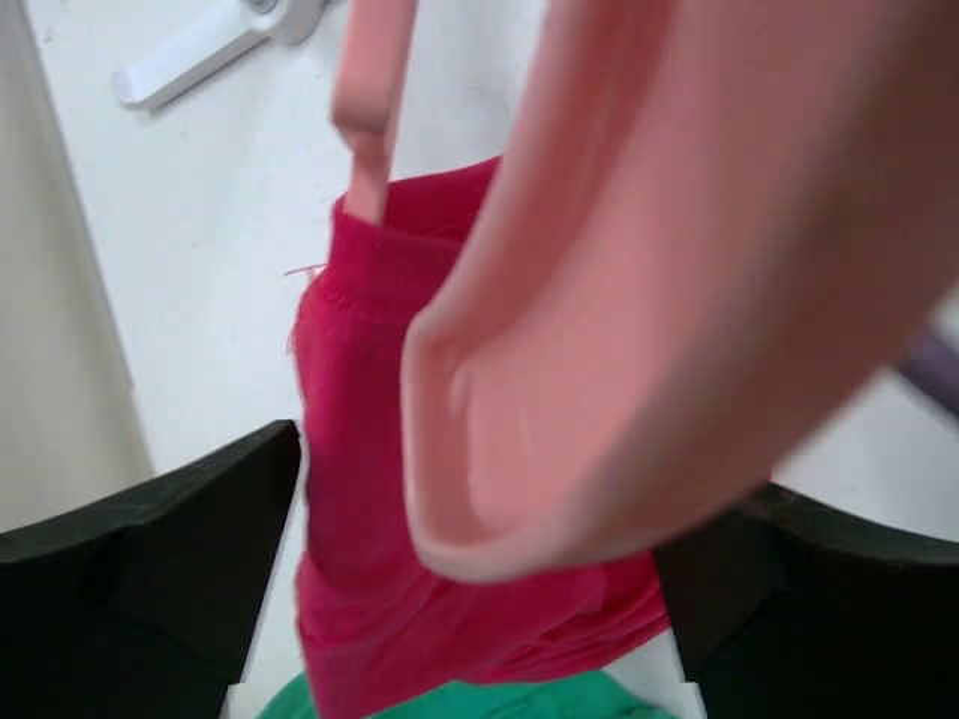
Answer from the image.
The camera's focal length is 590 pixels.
### from the fingertips, is the green cloth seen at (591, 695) under 70 centimetres away
Answer yes or no.
Yes.

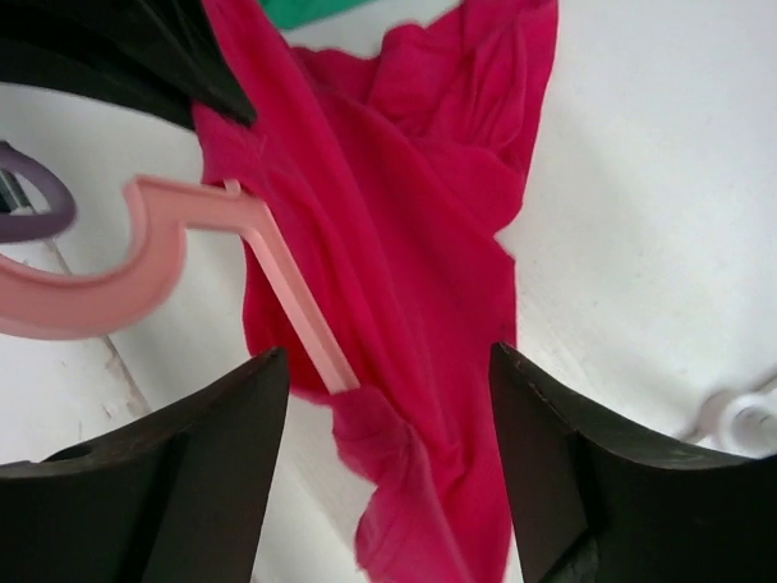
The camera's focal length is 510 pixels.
### from the fingertips, is the green cloth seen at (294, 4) under 90 centimetres away
Answer yes or no.
Yes.

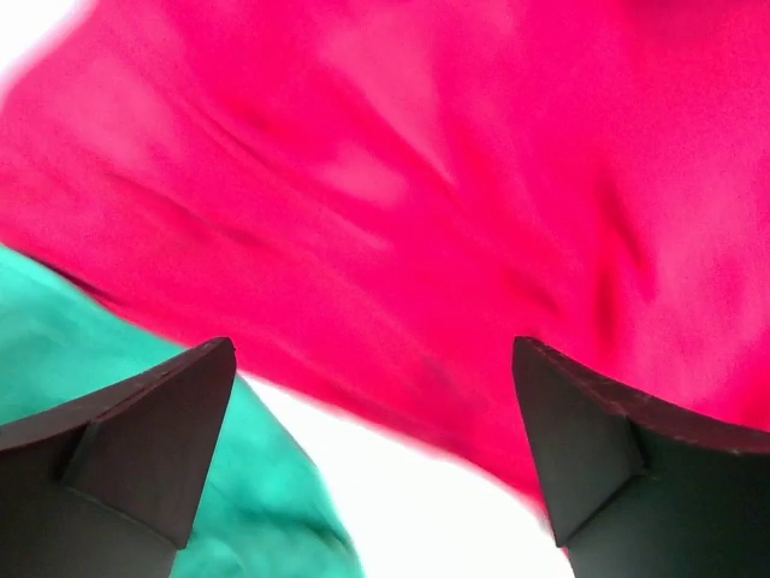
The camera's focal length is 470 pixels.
### from the fingertips, is the green cloth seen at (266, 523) under 9 centimetres away
Answer yes or no.
No.

